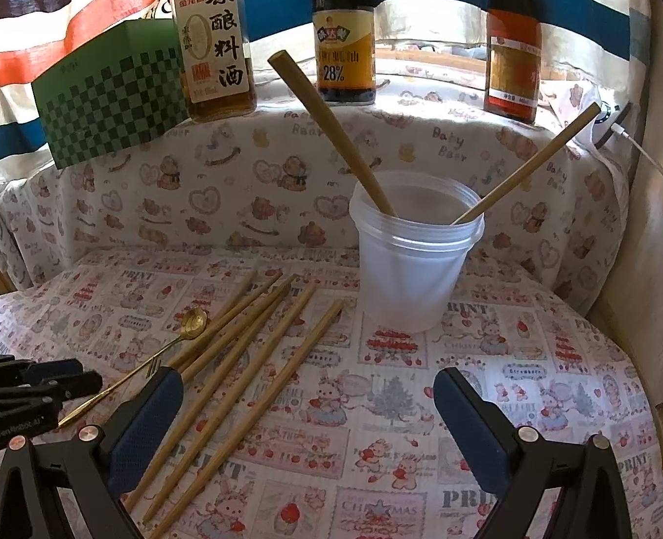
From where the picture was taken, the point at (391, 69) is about 308mm away.
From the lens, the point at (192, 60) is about 211mm away.
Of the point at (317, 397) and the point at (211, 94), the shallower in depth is the point at (317, 397).
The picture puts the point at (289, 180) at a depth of 279mm.
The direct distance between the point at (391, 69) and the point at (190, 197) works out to 284mm.
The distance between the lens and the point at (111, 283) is 290mm.
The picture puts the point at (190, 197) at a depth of 290mm.
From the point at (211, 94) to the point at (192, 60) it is 42mm.
